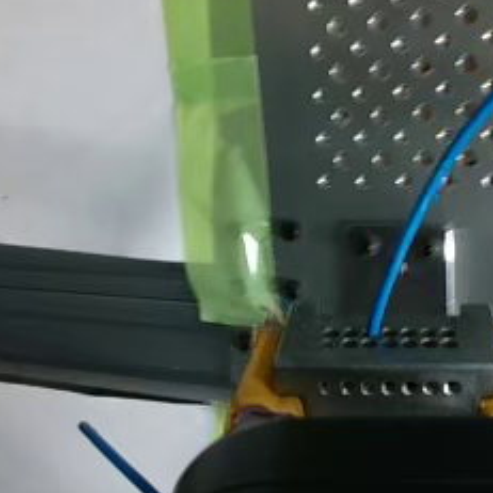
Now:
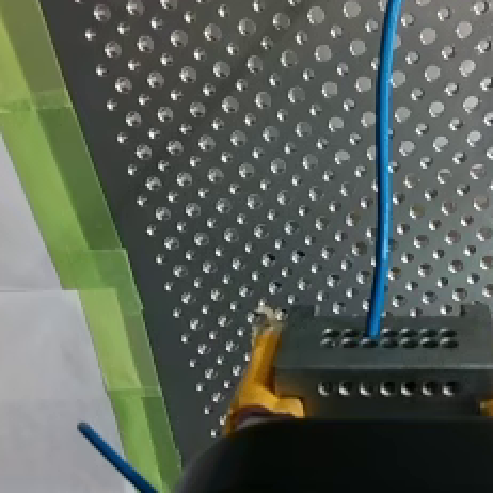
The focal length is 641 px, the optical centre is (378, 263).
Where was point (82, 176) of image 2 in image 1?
out of view
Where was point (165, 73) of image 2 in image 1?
out of view
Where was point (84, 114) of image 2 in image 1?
out of view
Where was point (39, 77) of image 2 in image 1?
out of view
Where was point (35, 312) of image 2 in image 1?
out of view
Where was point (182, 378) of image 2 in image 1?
out of view
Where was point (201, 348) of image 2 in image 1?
out of view
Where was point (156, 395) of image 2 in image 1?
out of view
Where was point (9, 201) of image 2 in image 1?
out of view
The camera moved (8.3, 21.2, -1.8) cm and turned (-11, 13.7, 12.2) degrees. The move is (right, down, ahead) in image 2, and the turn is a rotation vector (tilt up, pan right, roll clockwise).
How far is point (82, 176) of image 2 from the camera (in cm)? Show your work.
Same point in image 1: out of view, so can't triangulate
Estimated depth ≈ 40.2 cm
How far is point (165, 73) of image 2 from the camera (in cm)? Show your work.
Same point in image 1: out of view, so can't triangulate
Estimated depth ≈ 37.4 cm
